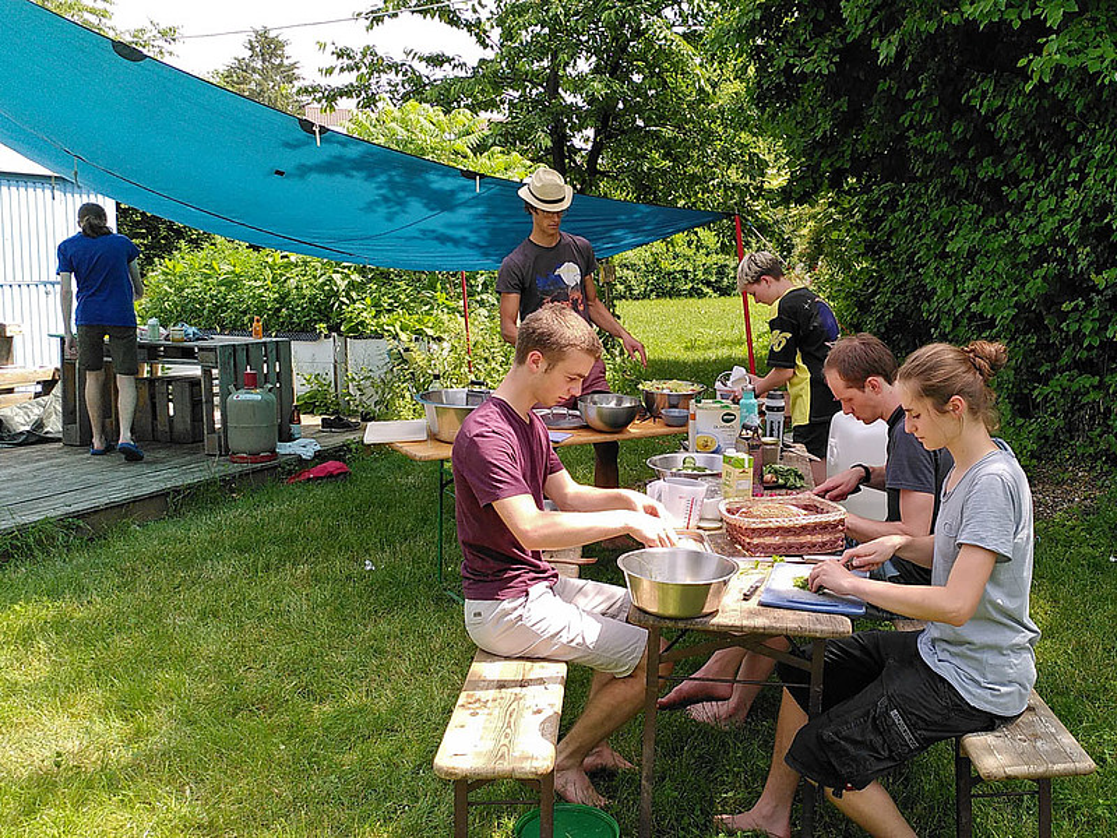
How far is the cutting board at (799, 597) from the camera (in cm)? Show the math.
Edges: (760, 594), (868, 607)
Real size ≈ 24.6 cm
Apparent size = √((868 − 760)² + (607 − 594)²) = 109 px
Focal length ≈ 930 px
Depth = focal length × real size / apparent size = 930 × 24.6 / 109 = 209.9 cm
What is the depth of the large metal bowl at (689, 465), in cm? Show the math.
Edges: (646, 463), (722, 465)
Real size ≈ 24.6 cm
Apparent size = √((722 − 646)² + (465 − 463)²) = 76 px
Depth = focal length × real size / apparent size = 930 × 24.6 / 76 = 301.0 cm
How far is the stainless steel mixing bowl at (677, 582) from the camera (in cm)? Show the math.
Edges: (617, 565), (737, 565)
Real size ≈ 27.4 cm
Apparent size = 737 − 617 = 120 px
Depth = focal length × real size / apparent size = 930 × 27.4 / 120 = 212.3 cm
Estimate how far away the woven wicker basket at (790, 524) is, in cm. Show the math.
Edges: (723, 527), (845, 521)
Real size ≈ 32.3 cm
Apparent size = √((845 − 723)² + (527 − 521)²) = 122 px
Depth = focal length × real size / apparent size = 930 × 32.3 / 122 = 246.2 cm
